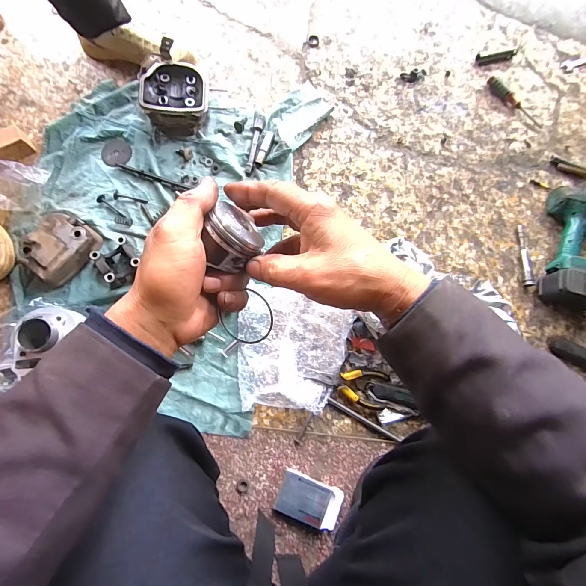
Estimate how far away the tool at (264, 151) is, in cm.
70.9
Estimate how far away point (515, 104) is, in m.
0.735
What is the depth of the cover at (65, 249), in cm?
63.9
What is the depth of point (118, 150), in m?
0.707
